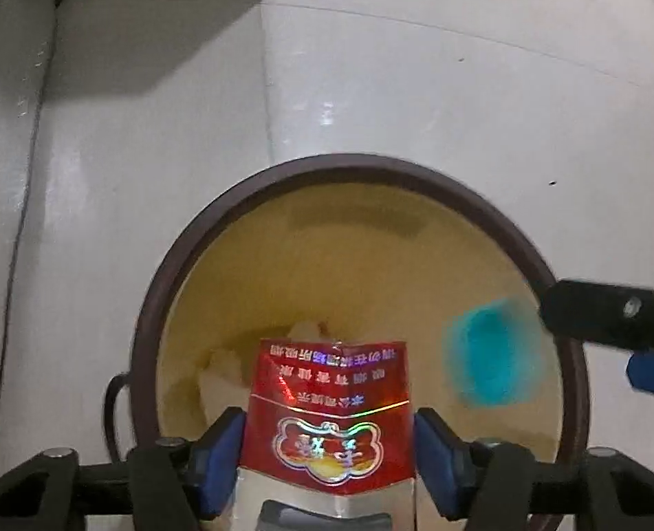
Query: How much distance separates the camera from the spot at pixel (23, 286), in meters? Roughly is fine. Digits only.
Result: 0.44
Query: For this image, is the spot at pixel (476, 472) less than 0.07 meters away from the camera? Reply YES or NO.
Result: NO
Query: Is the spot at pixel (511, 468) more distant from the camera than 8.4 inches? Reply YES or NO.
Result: NO
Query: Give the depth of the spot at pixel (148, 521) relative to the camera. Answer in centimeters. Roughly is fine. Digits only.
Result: 7
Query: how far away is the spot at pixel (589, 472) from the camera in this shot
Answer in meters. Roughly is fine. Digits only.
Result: 0.08
